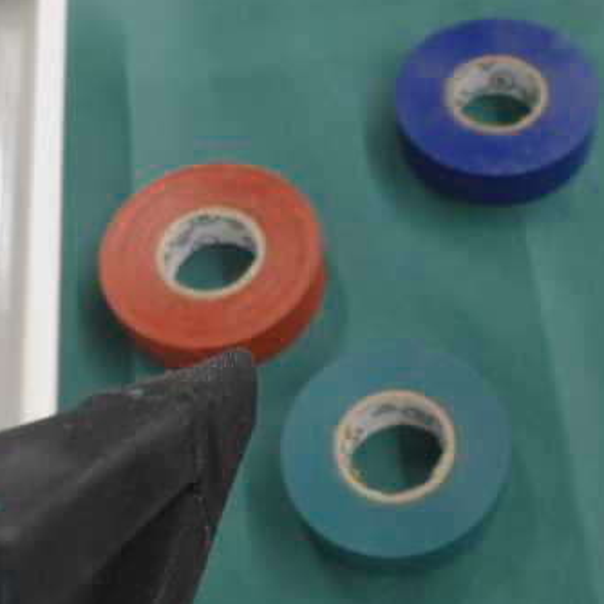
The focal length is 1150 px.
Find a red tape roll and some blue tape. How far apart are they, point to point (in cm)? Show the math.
Red tape roll: at (219, 203), depth ≈ 40.1 cm
Blue tape: at (516, 165), depth ≈ 40.7 cm
Offset across the image ≈ 10.5 cm
Depth offset = 40.7 − 40.1 = 0.6 cm
Straight-line distance = √(offset across the image² + depth offset²) = √(10.5² + 0.6²) = 10.5 cm
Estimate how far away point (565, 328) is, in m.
0.40
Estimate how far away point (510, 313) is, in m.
0.40
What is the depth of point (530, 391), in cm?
38.3
